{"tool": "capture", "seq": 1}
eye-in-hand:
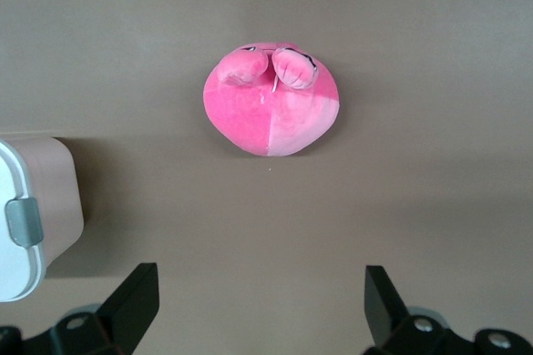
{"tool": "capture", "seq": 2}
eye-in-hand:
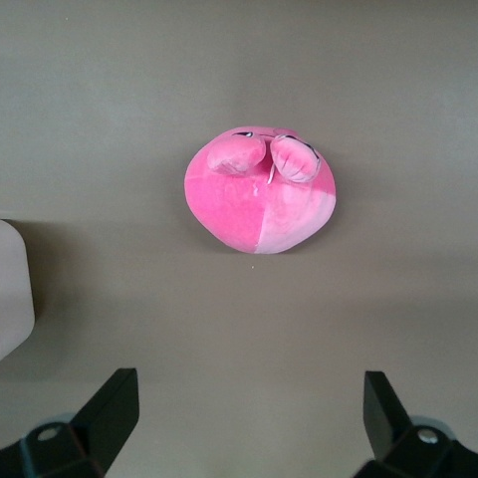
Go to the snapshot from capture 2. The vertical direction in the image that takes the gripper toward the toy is up.
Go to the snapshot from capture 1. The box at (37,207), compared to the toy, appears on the left side in the image.
